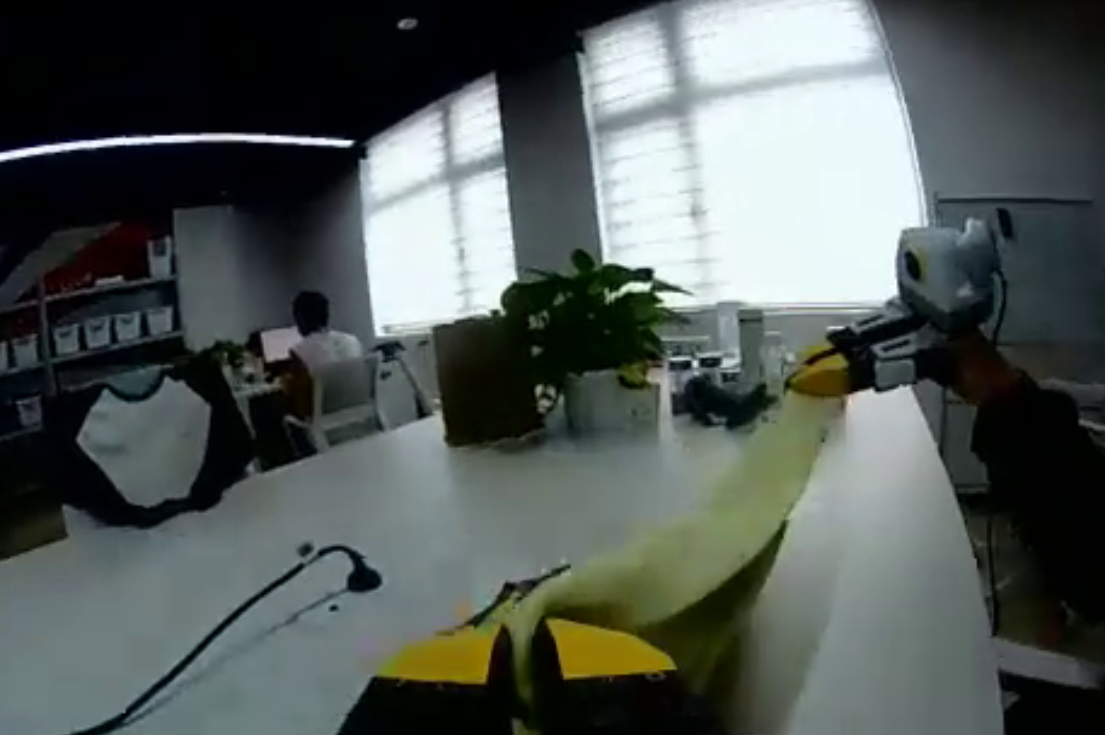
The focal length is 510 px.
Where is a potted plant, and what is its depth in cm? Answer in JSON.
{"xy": [591, 320], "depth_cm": 99.1}
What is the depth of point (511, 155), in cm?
300.3
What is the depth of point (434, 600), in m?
0.470
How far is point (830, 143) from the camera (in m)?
1.848
